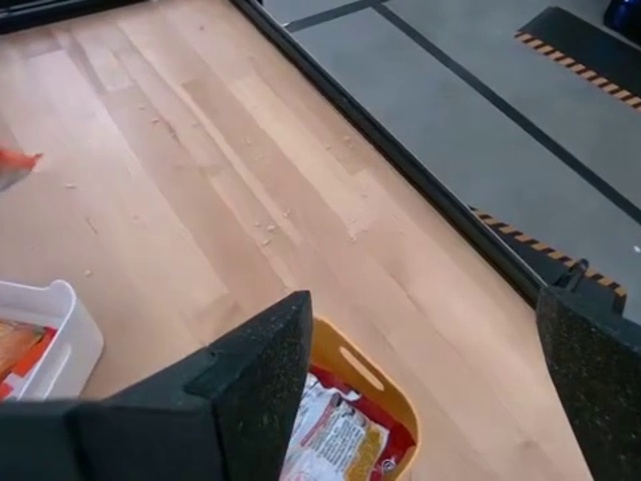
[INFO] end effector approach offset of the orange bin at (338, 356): 0.20 meters
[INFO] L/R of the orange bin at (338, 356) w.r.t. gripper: Left
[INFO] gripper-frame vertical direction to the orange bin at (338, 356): Down
